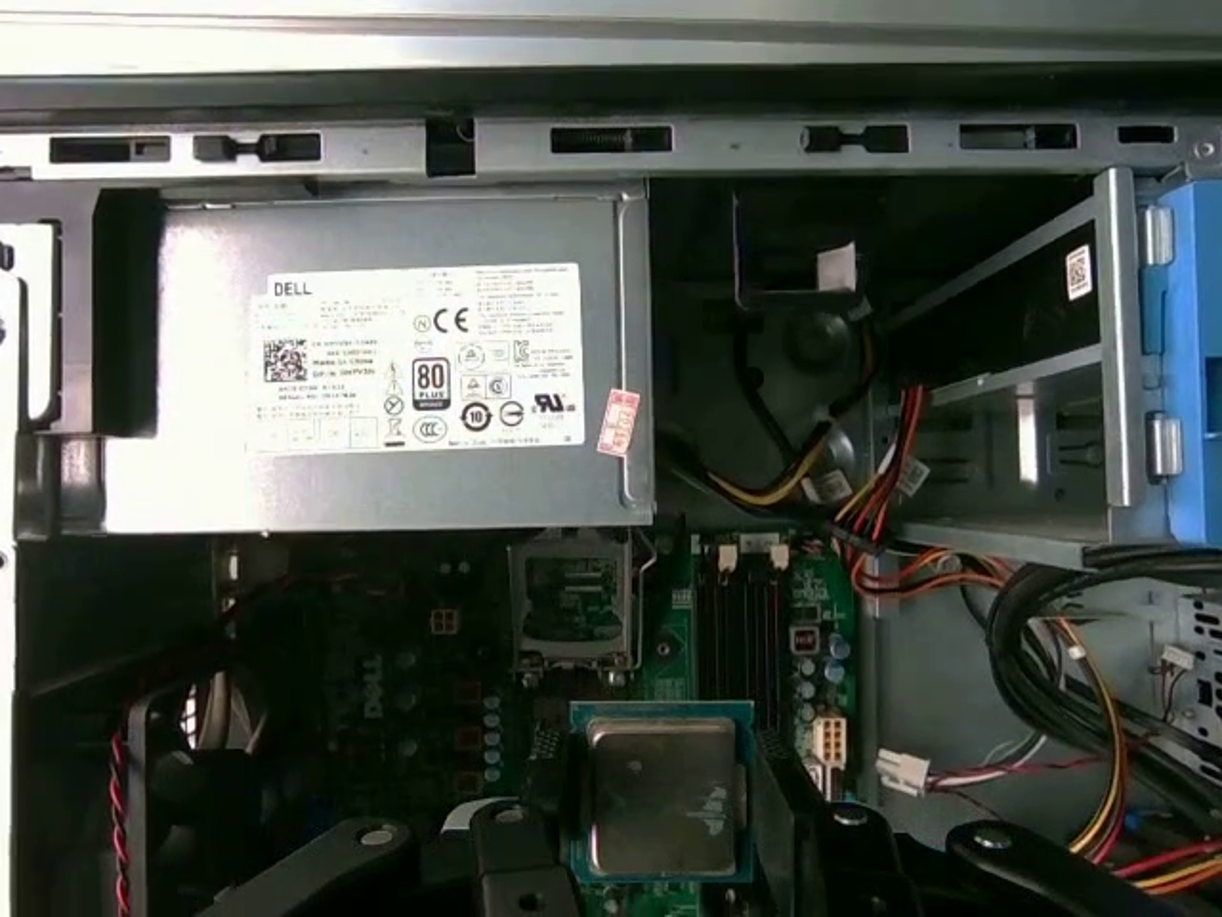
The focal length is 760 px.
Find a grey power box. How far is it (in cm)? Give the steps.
Position in the image: (417, 362)
Edge pixels: (160, 363), (649, 355)
Size in the image = sqrt((649 - 160)**2 + (363 - 355)**2) = 489 px
Actual size ~ 11.4 cm
Distance = focal length * actual size / size in the image = 760 * 11.4 / 489 = 17.7 cm
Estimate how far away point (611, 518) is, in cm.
17.4
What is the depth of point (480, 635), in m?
0.311
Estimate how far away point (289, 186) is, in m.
0.170
